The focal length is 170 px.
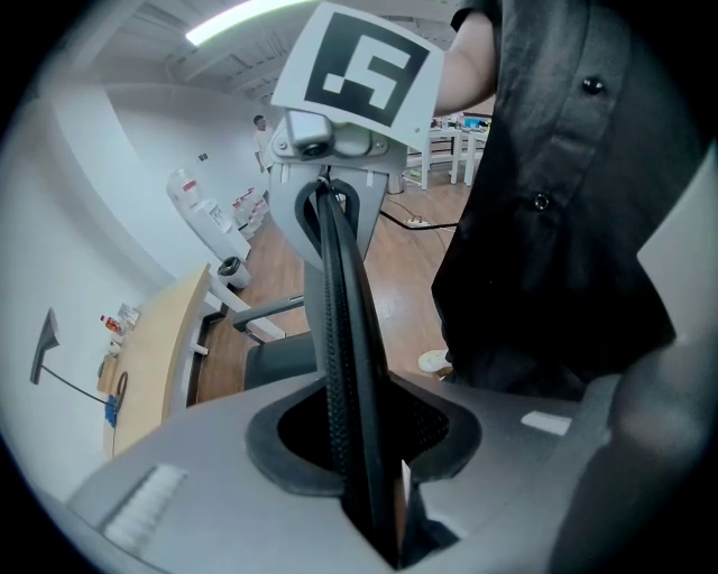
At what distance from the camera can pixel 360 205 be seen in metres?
0.121

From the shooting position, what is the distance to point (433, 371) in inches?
36.79

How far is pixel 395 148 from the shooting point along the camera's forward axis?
9.7cm

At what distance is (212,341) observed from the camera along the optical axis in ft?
4.347

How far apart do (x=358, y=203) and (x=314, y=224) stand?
4.0 cm

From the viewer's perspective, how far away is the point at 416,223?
1631 millimetres

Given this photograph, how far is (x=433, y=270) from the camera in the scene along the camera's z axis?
4.224ft

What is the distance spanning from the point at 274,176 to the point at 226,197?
3274 mm

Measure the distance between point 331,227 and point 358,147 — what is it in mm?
57

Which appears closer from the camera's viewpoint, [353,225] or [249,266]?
[353,225]

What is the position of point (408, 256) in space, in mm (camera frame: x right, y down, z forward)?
(444, -251, 1434)

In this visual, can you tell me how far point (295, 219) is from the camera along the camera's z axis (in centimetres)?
11.8

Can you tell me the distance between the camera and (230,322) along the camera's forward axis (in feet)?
4.651

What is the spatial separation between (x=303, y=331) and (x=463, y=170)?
3.334 metres

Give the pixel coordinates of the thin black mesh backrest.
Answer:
(342,314)

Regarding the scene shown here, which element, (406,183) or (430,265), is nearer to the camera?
(430,265)

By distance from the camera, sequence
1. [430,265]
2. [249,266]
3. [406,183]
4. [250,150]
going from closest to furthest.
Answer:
[430,265]
[249,266]
[406,183]
[250,150]

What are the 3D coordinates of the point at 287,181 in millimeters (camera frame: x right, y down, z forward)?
(-50, -73, 102)
